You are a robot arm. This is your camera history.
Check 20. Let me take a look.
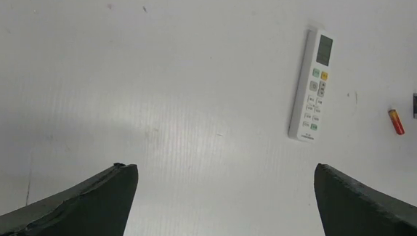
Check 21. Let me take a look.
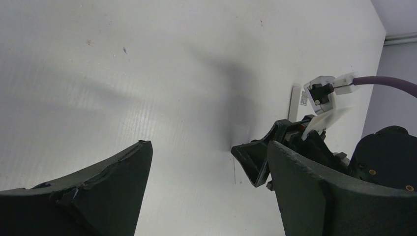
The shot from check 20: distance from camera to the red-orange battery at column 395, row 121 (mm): 473
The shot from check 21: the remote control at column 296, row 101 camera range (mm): 439
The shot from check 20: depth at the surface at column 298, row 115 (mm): 412
